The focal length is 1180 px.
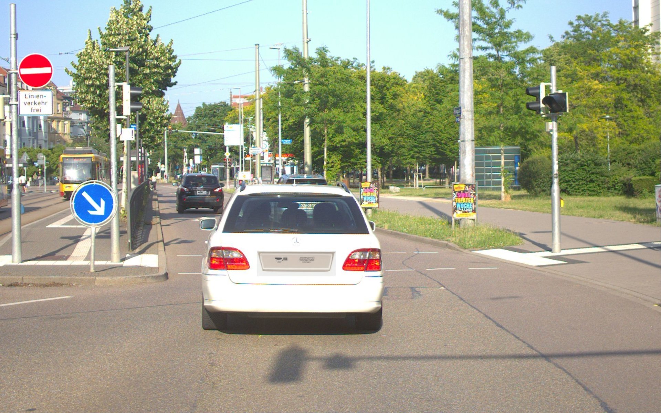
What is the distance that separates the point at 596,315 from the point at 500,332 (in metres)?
1.61

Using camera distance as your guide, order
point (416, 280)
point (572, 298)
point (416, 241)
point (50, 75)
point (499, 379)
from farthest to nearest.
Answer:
1. point (416, 241)
2. point (50, 75)
3. point (416, 280)
4. point (572, 298)
5. point (499, 379)

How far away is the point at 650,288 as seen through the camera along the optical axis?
15.3 meters

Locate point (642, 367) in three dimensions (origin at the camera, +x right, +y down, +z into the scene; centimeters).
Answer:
(249, 130, 934)

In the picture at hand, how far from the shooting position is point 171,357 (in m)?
9.94

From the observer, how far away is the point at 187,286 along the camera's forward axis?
16994 millimetres

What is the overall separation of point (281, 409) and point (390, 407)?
2.41 feet

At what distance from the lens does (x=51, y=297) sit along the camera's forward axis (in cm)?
1444

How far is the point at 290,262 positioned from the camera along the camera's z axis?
10.5 metres

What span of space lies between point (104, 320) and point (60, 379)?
11.4 feet

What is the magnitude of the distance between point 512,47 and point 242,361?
1591 inches

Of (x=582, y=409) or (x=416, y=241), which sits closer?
(x=582, y=409)

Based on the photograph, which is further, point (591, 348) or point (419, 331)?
point (419, 331)

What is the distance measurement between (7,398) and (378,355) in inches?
130

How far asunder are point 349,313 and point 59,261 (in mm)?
10698

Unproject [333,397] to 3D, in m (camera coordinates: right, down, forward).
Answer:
(0.03, 1.32, 8.04)

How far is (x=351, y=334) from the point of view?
11376mm

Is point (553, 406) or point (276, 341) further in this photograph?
point (276, 341)

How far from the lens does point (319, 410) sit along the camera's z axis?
300 inches

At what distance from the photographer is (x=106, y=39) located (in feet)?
108

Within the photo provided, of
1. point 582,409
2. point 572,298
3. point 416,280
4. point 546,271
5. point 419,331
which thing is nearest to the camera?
point 582,409

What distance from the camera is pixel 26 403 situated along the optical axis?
310 inches

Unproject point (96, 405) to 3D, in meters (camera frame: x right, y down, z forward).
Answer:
(-1.50, 1.31, 7.63)
